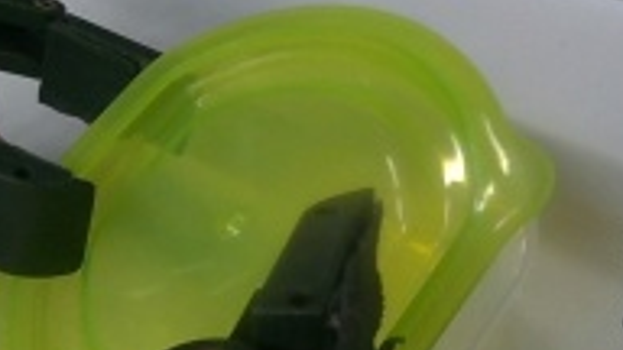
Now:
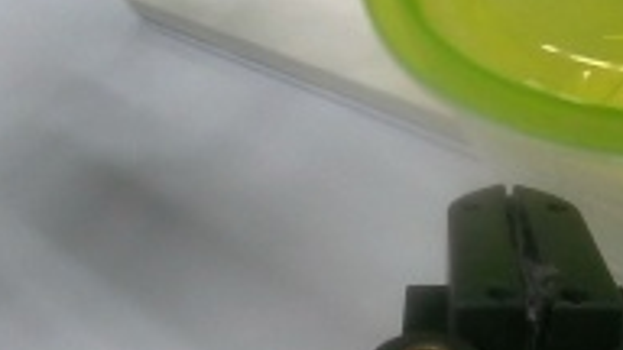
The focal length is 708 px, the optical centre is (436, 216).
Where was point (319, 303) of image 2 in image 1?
hidden
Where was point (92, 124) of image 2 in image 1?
out of view
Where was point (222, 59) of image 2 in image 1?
out of view
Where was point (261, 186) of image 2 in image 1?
out of view
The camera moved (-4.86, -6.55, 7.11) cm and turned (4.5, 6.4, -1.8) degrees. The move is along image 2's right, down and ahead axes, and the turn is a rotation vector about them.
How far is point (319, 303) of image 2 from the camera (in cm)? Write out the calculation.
Match in image 1: hidden, so can't triangulate
Estimated depth ~ 17.6 cm
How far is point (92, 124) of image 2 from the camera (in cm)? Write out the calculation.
Match in image 1: out of view, so can't triangulate
Estimated depth ~ 23.7 cm
